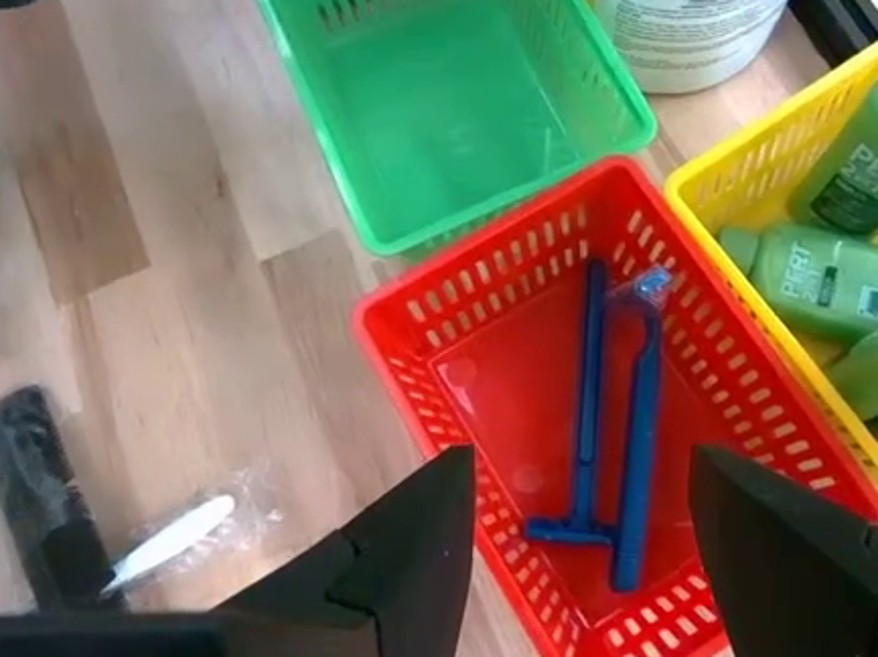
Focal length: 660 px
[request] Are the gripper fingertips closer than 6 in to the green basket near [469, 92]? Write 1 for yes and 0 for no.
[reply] 0
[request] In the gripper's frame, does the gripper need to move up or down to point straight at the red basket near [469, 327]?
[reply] down
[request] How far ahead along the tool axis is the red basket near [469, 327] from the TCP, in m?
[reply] 0.157 m
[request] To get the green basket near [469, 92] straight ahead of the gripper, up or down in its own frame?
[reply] up
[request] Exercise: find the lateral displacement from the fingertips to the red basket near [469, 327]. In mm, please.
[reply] left by 35 mm
